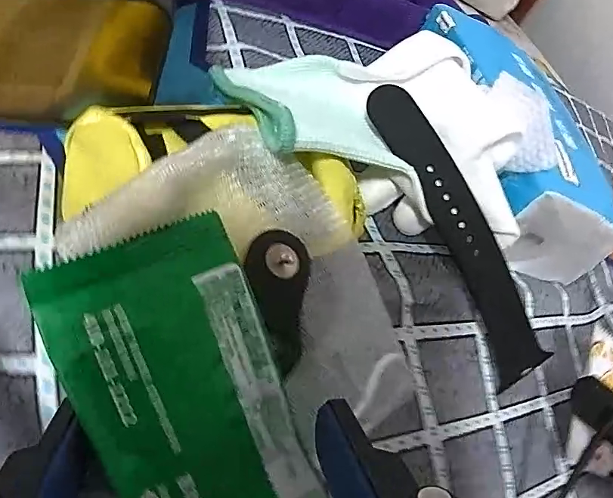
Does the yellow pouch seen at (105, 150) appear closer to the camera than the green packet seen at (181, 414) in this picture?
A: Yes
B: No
B
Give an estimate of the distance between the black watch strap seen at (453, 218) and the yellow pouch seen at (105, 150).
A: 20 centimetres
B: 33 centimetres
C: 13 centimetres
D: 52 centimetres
C
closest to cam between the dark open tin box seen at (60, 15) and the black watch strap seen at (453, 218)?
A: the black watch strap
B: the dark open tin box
B
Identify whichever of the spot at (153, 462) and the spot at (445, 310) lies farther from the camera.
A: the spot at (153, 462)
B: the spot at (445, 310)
B
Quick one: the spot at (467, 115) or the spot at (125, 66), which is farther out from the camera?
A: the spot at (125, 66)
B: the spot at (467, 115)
B
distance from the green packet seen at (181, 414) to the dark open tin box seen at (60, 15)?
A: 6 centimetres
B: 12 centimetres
B
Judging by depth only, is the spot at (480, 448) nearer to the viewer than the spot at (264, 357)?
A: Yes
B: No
B
